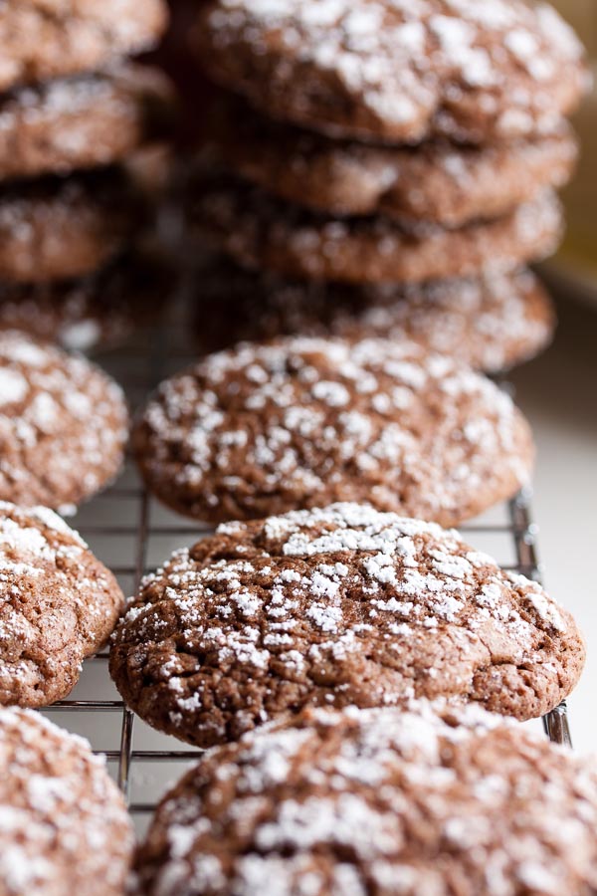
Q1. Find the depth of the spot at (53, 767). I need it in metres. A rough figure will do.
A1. 0.25 m.

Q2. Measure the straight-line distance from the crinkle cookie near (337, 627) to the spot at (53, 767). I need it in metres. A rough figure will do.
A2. 0.05 m.

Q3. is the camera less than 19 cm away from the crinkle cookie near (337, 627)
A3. No.

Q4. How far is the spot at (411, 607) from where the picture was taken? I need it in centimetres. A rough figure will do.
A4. 28 cm.

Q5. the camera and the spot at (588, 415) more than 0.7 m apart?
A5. No.

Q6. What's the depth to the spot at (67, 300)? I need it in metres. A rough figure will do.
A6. 0.38 m.

